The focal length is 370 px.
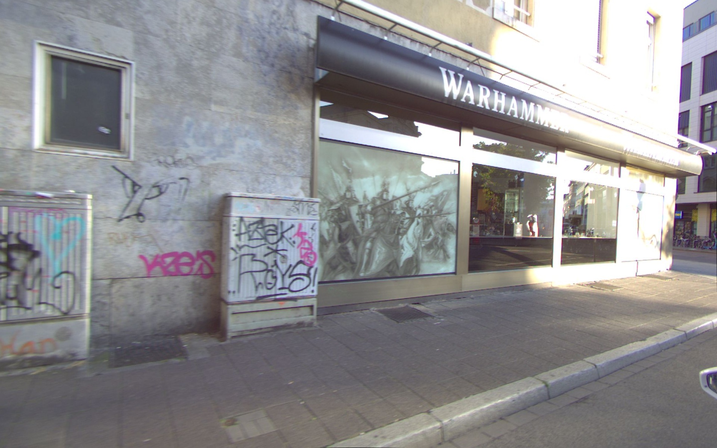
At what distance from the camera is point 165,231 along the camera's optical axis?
4.08 m

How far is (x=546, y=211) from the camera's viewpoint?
27.5ft

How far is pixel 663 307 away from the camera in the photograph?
665 centimetres

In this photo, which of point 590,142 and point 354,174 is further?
point 590,142

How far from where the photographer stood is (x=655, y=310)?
644 cm

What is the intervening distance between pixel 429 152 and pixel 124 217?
4.39 metres

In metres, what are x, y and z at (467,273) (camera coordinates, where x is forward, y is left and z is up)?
(6.86, -1.98, -0.85)

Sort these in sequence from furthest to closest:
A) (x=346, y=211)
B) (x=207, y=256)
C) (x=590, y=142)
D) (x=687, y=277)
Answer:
1. (x=687, y=277)
2. (x=590, y=142)
3. (x=346, y=211)
4. (x=207, y=256)

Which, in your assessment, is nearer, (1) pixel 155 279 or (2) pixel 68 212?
(2) pixel 68 212

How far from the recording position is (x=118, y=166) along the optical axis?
12.6ft

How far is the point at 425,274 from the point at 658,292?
5.76 m

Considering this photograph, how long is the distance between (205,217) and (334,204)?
1749mm

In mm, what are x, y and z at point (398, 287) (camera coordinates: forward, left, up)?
(6038, -617, -958)

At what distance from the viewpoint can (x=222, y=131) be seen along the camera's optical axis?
14.2ft

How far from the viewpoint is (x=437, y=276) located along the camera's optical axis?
252 inches

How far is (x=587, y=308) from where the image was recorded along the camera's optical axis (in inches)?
245

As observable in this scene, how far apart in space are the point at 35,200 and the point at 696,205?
156 feet

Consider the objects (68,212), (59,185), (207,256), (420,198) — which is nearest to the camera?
(68,212)

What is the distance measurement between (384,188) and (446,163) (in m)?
1.40

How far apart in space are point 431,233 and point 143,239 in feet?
14.0

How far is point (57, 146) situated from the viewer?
3.53 meters

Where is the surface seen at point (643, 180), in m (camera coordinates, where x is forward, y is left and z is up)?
(12.06, -9.27, 1.47)
